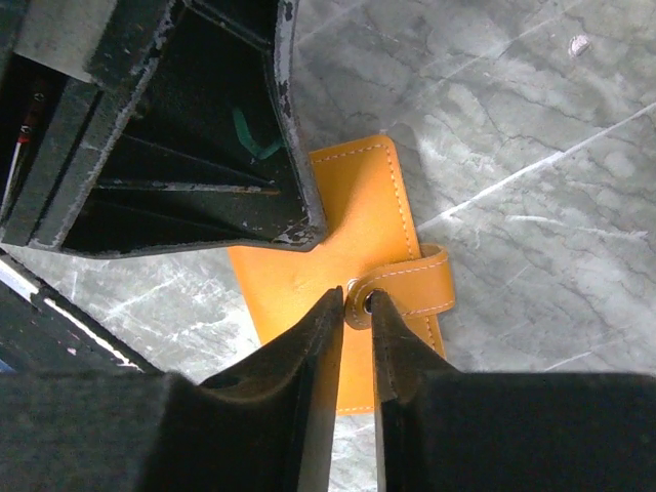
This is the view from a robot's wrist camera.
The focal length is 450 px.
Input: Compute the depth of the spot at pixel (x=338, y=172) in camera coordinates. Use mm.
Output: ~158 mm
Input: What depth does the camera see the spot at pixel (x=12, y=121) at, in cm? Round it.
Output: ~8 cm
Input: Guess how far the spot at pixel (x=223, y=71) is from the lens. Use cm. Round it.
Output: ~9 cm
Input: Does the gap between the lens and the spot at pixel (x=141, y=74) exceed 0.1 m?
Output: no
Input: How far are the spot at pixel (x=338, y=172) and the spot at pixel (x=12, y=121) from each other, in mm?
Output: ~97 mm
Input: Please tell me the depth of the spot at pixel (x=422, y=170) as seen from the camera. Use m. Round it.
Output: ~0.16 m
